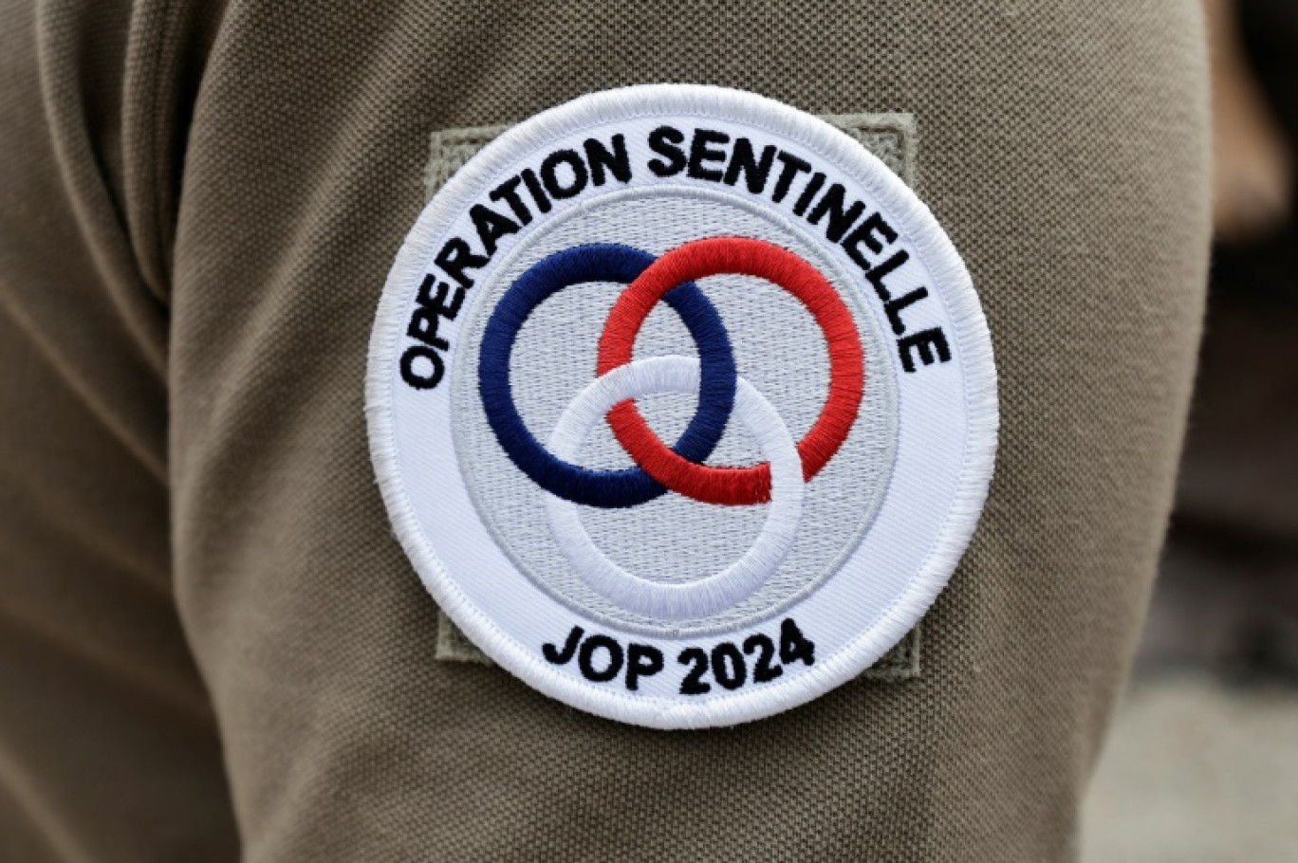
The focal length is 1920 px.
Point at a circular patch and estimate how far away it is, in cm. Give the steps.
Location: (683, 402)
Opposite edges: (547, 112), (807, 698)
Apparent size = √((807 − 547)² + (698 − 112)²) = 641 px
True size ≈ 9.0 cm
Distance from the camera = focal length × true size / apparent size = 1920 × 9.0 / 641 = 27.0 cm
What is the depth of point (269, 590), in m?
0.285
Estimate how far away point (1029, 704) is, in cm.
27.5
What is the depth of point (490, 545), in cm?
27.2
